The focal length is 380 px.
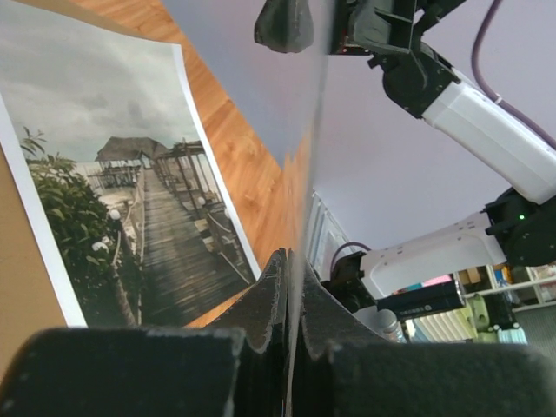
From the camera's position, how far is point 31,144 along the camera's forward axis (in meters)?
0.373

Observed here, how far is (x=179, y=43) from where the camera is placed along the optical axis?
2.109ft

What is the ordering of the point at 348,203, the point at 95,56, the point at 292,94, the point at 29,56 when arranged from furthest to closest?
the point at 348,203, the point at 292,94, the point at 95,56, the point at 29,56

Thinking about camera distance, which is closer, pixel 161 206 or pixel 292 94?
pixel 161 206

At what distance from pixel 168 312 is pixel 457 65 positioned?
2.027ft

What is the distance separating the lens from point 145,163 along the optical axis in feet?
1.592

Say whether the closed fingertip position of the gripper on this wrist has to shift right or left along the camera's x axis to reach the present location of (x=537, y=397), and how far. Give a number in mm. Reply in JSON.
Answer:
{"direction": "right", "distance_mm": 17}

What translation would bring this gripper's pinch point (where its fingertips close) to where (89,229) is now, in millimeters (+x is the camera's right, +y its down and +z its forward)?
(-198, 3, 244)

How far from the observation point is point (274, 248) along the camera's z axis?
0.667m

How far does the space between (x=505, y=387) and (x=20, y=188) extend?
411 millimetres

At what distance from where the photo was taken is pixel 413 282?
0.558 m

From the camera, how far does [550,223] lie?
16.82 inches

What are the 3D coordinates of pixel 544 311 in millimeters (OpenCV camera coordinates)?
(2791, 1080, 3789)

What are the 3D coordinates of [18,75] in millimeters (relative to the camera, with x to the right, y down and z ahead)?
(-262, -135, 388)

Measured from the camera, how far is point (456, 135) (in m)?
0.418

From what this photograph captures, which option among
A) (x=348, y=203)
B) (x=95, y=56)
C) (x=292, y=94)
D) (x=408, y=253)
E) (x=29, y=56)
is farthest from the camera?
(x=348, y=203)

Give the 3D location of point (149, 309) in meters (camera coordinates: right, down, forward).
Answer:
(-0.141, 0.111, 0.416)

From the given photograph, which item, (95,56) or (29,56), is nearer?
(29,56)

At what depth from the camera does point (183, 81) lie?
609 millimetres

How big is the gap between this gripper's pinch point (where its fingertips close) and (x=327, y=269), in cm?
67.7

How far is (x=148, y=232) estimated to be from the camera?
1.486 feet

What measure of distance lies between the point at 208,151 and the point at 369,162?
0.382 meters

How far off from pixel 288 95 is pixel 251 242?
1.044 feet

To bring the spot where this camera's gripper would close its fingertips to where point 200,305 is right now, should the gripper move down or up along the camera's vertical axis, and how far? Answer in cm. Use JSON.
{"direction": "down", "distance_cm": 10.4}

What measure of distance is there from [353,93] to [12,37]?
0.541m

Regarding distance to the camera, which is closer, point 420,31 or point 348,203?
point 420,31

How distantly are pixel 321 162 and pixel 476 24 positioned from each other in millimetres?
387
